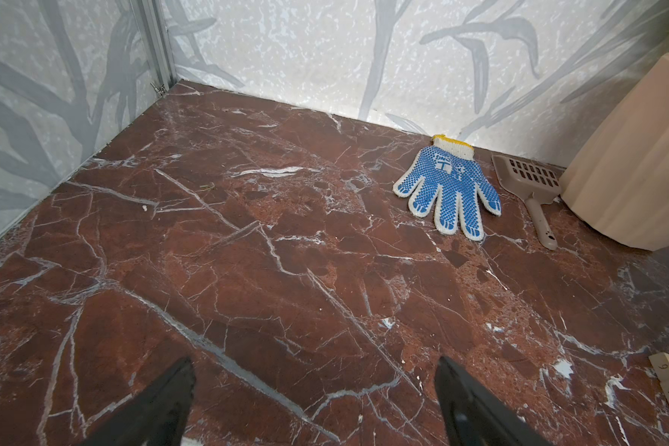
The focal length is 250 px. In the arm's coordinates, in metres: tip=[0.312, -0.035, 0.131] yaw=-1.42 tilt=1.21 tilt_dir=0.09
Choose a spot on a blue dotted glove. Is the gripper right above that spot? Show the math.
Blue dotted glove: at (449, 188)
Spot straight below the gripper: (286, 421)
Gap right in the image ≈ 0.226 m
Gap up in the image ≈ 0.267 m
Image right, in the arm's axes = (cos(yaw), sin(yaw)) = (cos(-1.42), sin(-1.42)) = (0.150, -0.989)
Image up, in the arm's axes = (-sin(yaw), cos(yaw)) = (0.989, 0.150)
Move = gap right × image right + gap up × image up = 0.226 × (0.150, -0.989) + 0.267 × (0.989, 0.150) = (0.298, -0.183) m
Goal = tip + move = (0.312, -0.035) + (0.298, -0.183) = (0.610, -0.218) m
Distance to move = √(0.298² + (-0.183)²) = 0.350 m
Lined up (within 0.02 m)? 0.350 ≥ 0.02, so no
